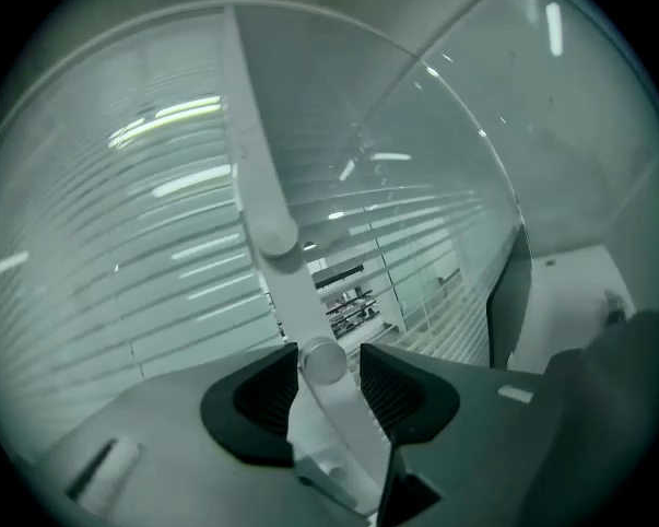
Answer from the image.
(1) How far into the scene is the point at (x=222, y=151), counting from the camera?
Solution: 12.2 centimeters, roughly.
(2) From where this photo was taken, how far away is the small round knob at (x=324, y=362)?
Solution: Looks like 10.3 centimeters.
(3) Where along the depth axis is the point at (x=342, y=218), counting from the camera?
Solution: The camera is 17.3 centimeters from the point at (x=342, y=218).
